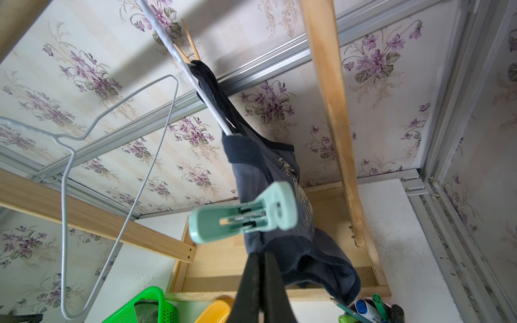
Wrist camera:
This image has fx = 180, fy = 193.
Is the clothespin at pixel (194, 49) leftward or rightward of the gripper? Left.
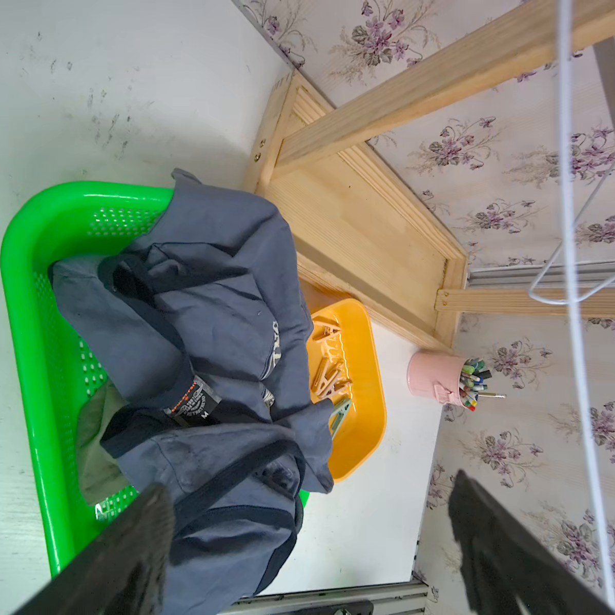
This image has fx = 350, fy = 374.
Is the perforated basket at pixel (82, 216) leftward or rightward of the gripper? Left.
